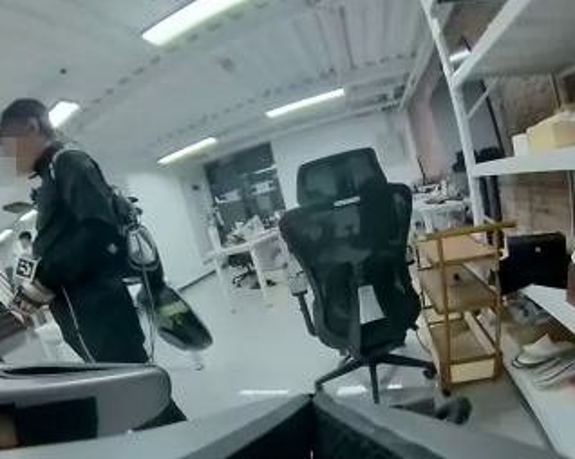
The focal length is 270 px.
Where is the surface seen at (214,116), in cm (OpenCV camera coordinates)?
(-125.7, -193.0, 457.3)

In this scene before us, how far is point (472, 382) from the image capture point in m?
0.955

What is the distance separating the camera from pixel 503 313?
906 millimetres

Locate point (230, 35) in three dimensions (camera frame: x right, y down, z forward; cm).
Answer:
(-55.8, -181.6, 234.4)

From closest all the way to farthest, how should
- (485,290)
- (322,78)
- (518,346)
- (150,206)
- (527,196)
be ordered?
(518,346) → (485,290) → (527,196) → (322,78) → (150,206)

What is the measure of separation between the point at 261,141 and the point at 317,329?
13.978 feet

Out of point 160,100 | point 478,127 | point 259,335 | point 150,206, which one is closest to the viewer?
point 478,127

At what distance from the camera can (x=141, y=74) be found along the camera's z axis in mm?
2709

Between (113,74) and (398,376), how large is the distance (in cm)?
368.6

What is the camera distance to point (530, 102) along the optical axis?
124.2 centimetres

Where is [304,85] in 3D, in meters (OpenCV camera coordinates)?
(0.233, -2.297, 4.191)

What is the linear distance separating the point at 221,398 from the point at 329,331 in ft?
3.204

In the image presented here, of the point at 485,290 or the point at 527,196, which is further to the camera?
the point at 527,196

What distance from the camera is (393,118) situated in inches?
177.63

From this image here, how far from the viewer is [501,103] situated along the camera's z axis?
62.74 inches

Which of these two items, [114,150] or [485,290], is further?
[114,150]

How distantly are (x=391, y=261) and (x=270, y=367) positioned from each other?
1211mm

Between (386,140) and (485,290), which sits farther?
(386,140)

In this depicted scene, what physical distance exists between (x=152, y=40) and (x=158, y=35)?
6.8cm

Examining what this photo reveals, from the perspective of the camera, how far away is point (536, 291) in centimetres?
63.3

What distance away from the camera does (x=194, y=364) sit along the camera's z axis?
193.3 centimetres

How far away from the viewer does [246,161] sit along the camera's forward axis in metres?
4.945

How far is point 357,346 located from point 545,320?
0.786 metres
